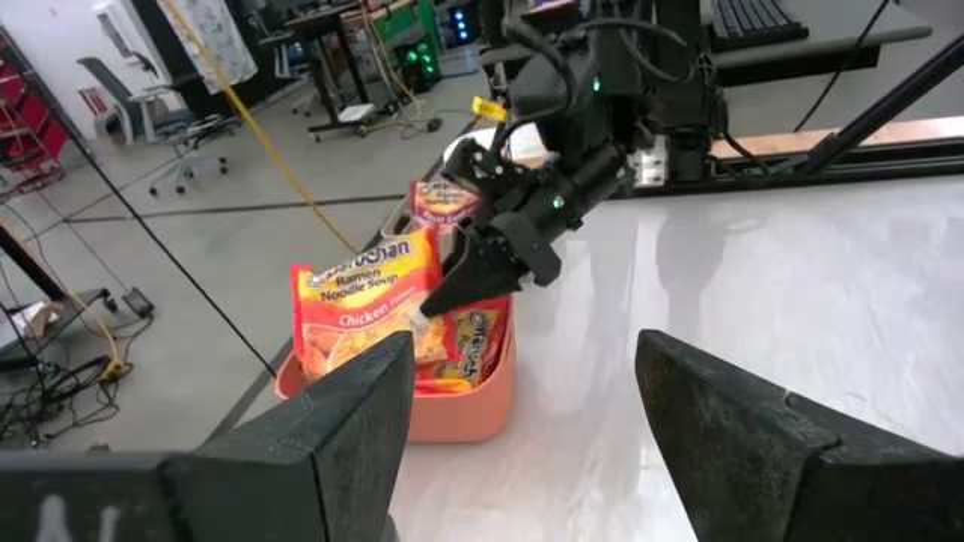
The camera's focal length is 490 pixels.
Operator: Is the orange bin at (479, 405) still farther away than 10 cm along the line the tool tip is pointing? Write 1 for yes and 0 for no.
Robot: 1
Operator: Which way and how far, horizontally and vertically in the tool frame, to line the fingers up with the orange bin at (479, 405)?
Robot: In gripper coordinates, pointing the fingers straight at the orange bin at (479, 405) calls for a shift of 0.6 in to the left and 6.6 in down.
